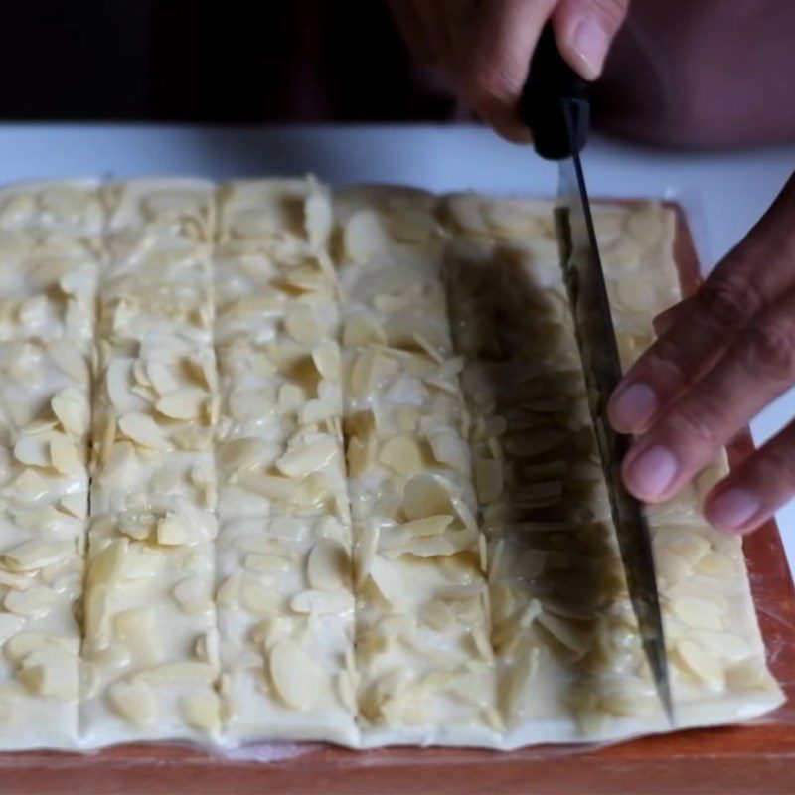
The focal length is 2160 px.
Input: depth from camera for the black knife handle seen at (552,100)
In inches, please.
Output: 28.6 inches.
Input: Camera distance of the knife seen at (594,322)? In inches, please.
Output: 27.5 inches.
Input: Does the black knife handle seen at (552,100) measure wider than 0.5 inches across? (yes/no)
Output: Yes.
